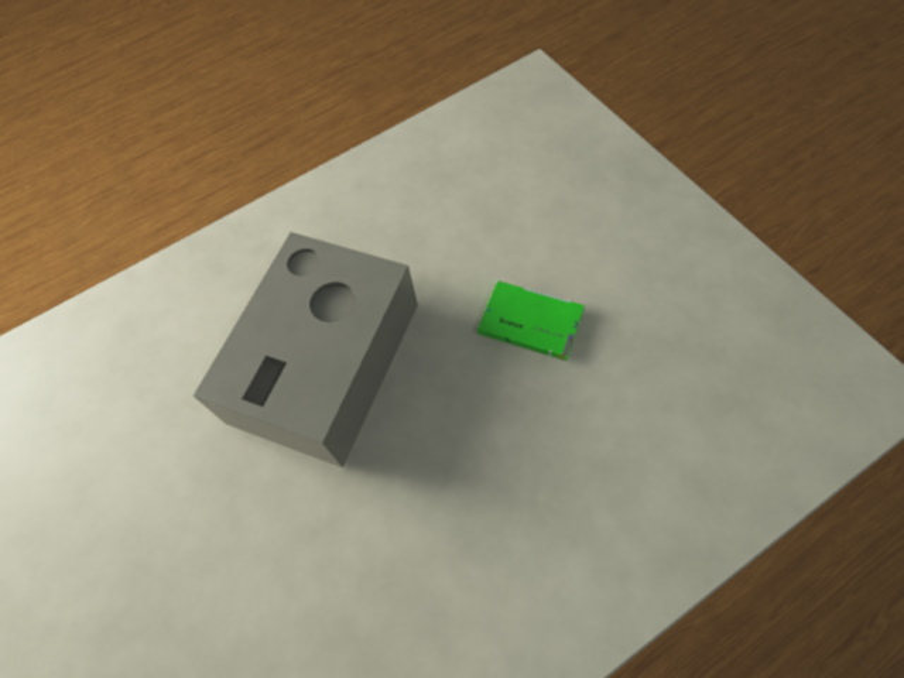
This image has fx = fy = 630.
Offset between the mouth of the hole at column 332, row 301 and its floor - 1 cm
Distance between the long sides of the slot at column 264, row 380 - 2 cm
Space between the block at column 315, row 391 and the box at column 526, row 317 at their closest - 7 cm
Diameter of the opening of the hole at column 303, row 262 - 3 cm
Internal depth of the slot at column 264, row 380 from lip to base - 2 cm
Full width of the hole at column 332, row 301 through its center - 5 cm
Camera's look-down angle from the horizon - 63 degrees
